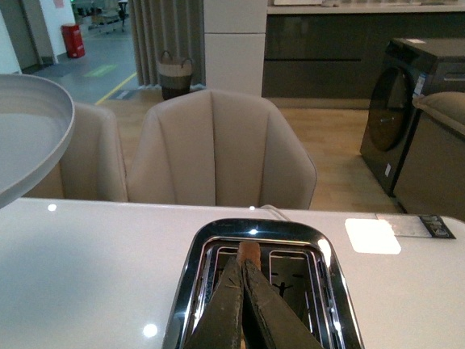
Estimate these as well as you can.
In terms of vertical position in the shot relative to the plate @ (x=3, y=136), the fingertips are further down.
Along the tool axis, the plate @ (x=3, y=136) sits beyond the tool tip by 218mm.
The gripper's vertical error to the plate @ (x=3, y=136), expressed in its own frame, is 34mm down.
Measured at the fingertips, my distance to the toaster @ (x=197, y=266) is 219mm.
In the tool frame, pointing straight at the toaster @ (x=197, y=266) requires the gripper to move down.
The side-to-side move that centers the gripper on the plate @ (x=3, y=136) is 211mm to the left.
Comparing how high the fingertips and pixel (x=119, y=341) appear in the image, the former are higher.
